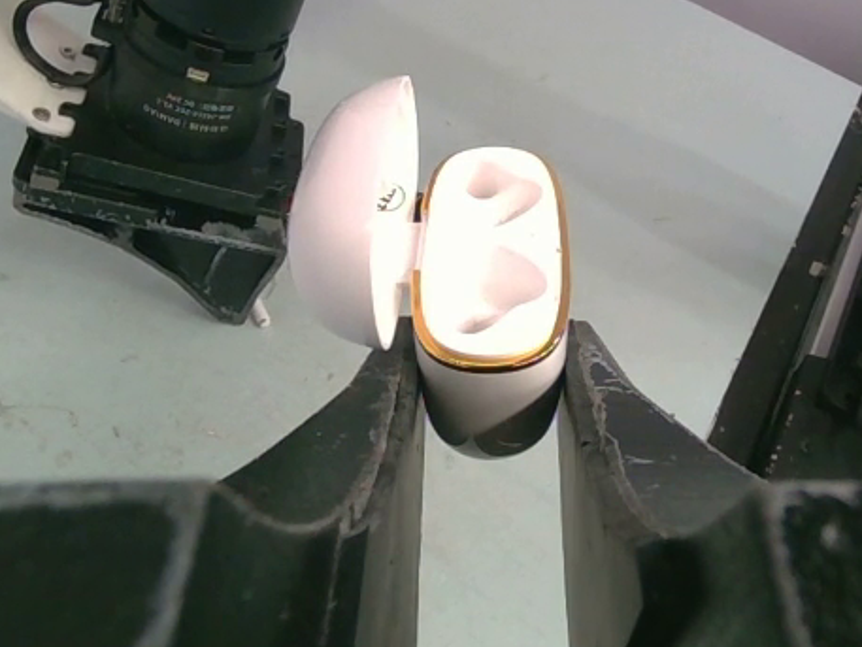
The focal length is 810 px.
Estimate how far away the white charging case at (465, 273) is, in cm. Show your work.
Physical size ~ 4.9 cm
Endpoints: (318, 133), (563, 367)
Size in the image = sqrt((563 - 318)**2 + (367 - 133)**2) = 339 px
Distance = focal length * physical size / size in the image = 810 * 4.9 / 339 = 11.7 cm
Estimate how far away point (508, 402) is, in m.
0.113
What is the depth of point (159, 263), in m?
0.348
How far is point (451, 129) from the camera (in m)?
0.530
